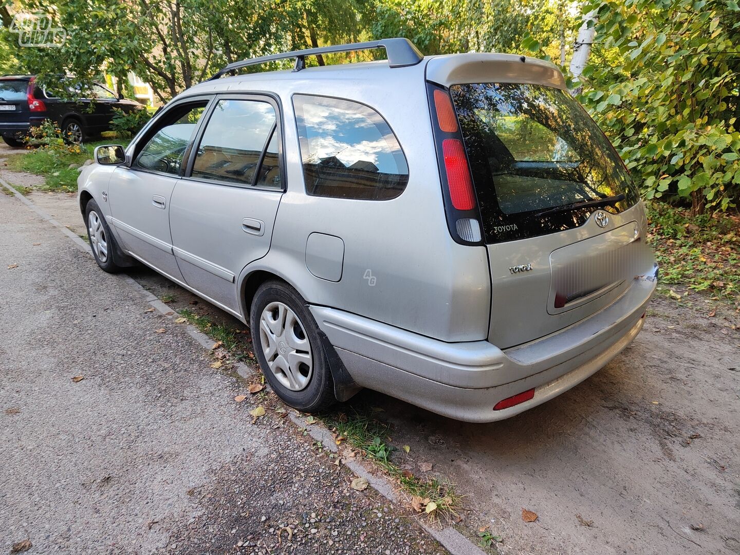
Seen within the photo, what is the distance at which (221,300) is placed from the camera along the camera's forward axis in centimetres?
329

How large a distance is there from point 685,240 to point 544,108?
439 centimetres

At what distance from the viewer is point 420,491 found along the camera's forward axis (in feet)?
7.26

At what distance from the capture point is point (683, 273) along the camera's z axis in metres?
4.93

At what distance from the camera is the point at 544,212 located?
210 cm

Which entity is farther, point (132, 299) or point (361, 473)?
point (132, 299)

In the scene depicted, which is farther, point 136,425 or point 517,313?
point 136,425

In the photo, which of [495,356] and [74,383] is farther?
[74,383]

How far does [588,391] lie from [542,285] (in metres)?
1.33

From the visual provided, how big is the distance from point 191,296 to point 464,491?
318cm

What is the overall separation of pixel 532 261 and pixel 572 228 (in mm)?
326

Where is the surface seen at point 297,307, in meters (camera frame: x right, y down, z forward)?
(-0.38, 0.16, 2.54)

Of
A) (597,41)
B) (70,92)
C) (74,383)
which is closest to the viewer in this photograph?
(74,383)

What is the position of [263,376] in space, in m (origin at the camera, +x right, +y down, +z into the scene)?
(-0.68, 0.64, 3.10)

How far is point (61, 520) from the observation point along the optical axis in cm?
208

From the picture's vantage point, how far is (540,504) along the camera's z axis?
7.11ft

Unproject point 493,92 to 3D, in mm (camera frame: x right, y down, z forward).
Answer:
(566, -846, 2207)

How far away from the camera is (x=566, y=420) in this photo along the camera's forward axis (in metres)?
2.72

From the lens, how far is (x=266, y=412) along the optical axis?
281cm

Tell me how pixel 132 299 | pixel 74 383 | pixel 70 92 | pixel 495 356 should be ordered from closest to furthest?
pixel 495 356
pixel 74 383
pixel 132 299
pixel 70 92

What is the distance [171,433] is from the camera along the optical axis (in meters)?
2.61

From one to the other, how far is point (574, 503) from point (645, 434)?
75 cm

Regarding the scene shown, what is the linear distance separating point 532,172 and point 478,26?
37.0 ft
